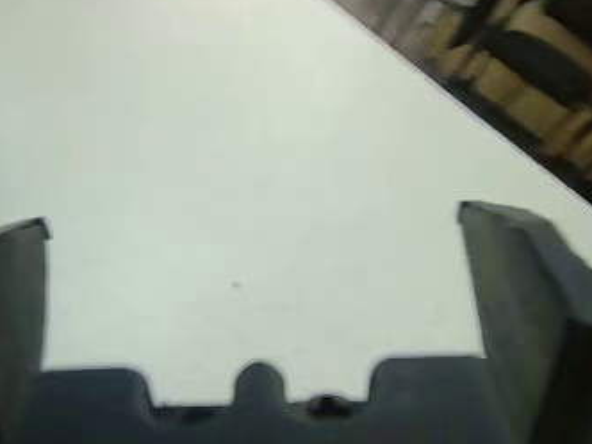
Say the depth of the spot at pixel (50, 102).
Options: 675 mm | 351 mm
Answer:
351 mm
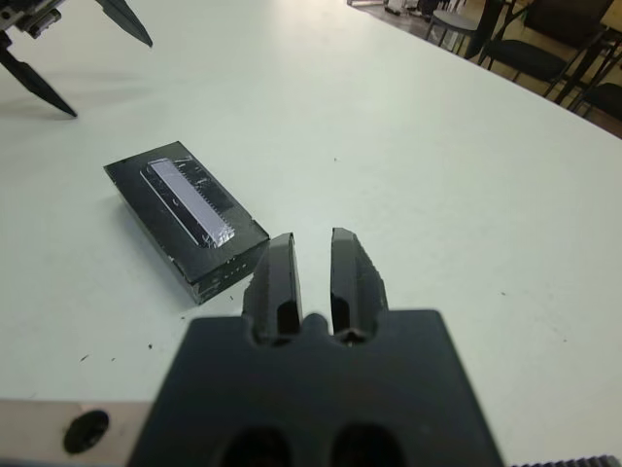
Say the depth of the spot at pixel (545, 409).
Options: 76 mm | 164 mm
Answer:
164 mm
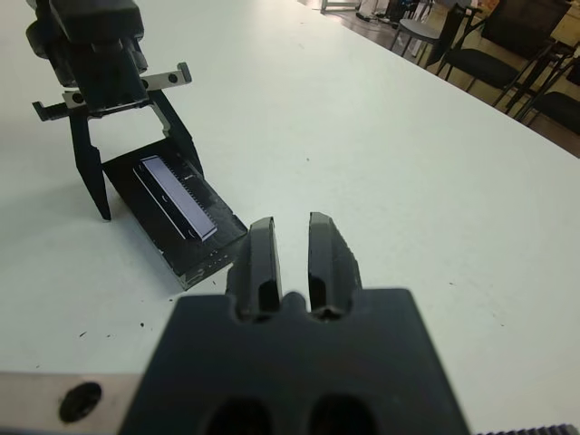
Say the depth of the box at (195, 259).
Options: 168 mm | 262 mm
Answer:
168 mm
